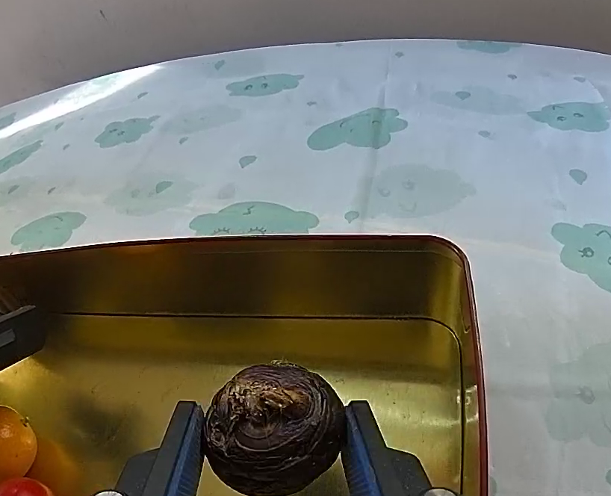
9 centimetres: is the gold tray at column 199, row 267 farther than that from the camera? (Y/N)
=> Y
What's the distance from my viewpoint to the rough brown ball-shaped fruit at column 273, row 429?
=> about 10.0 centimetres
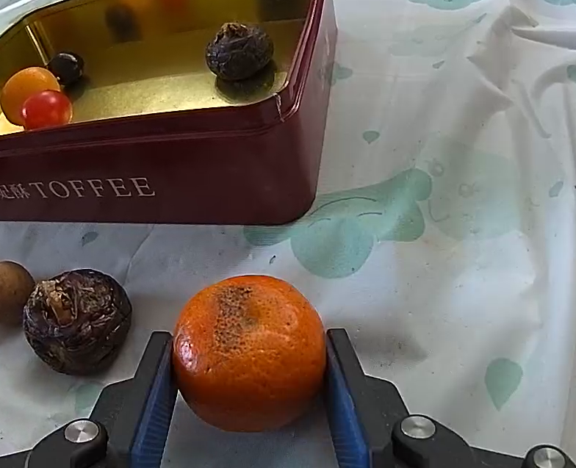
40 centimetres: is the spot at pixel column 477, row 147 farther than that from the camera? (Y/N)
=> N
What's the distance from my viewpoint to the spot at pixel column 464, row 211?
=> about 15.0 centimetres
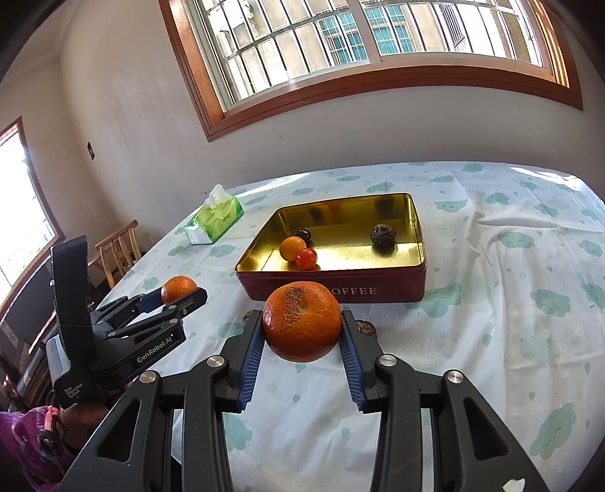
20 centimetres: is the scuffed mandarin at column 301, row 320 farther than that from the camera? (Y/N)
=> N
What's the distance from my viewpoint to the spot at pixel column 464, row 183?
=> about 38.6 centimetres
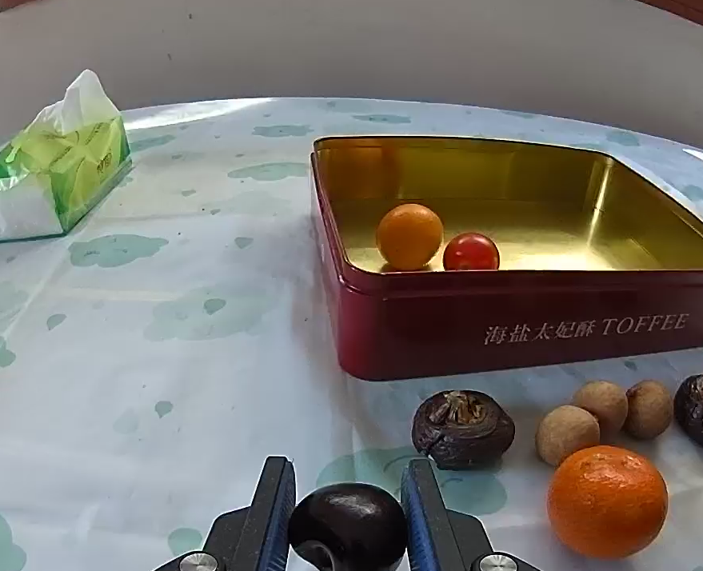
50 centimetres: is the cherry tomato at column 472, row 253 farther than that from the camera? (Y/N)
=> N
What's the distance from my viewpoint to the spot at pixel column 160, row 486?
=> about 15.4 centimetres
